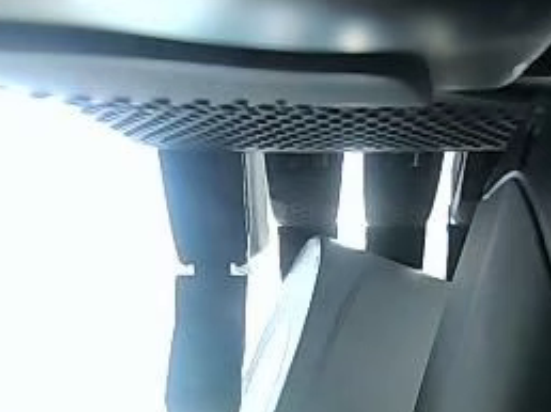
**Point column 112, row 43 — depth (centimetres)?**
around 6.6 centimetres

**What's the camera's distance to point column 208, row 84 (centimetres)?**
around 7.0 centimetres

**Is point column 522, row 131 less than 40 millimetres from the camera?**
no

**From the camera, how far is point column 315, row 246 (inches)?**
around 4.9 inches

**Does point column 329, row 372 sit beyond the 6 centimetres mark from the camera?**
yes

